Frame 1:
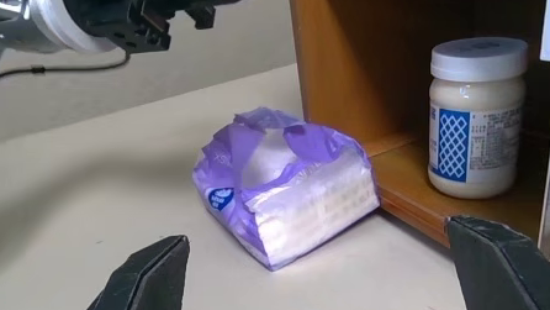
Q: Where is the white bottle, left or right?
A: Right.
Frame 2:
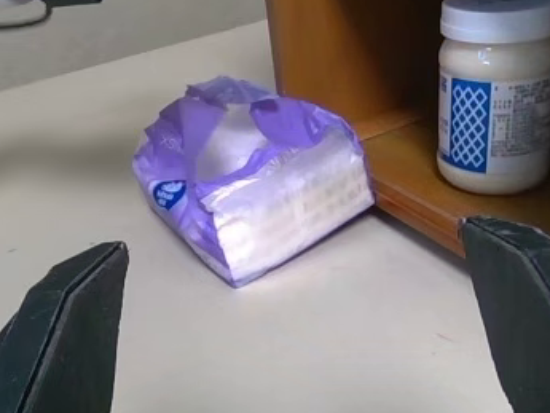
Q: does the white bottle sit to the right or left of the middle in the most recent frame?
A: Right.
